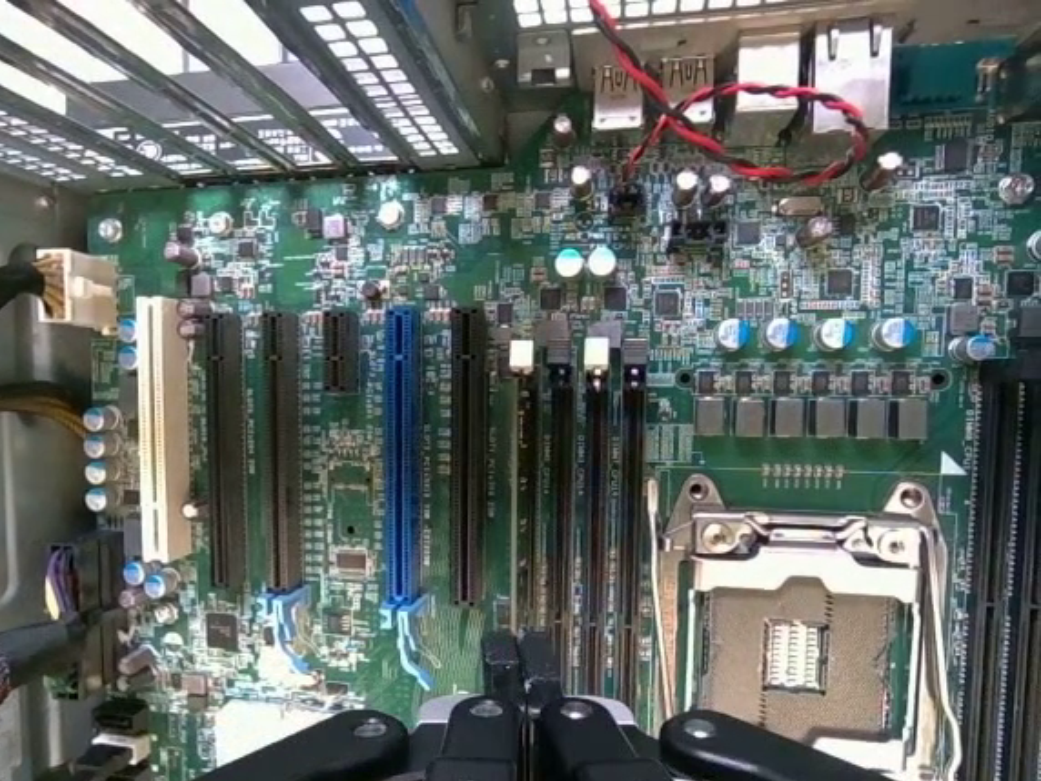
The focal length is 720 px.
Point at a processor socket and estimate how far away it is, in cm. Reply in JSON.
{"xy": [794, 647], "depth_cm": 20.4}
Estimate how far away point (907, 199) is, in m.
0.192
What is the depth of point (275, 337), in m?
0.225
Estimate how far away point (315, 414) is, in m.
0.234
